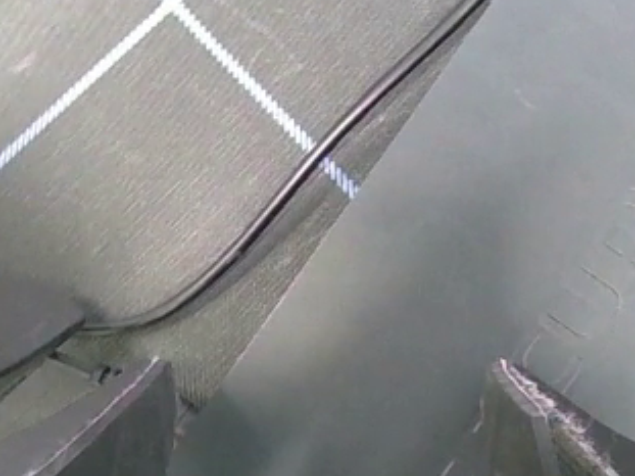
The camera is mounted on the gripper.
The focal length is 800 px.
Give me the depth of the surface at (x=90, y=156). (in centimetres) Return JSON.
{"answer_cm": 19.5}
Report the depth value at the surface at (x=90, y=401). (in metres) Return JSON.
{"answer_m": 0.121}
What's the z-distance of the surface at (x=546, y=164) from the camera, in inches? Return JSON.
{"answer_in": 5.9}
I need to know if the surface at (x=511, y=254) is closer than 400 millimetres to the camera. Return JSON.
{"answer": true}
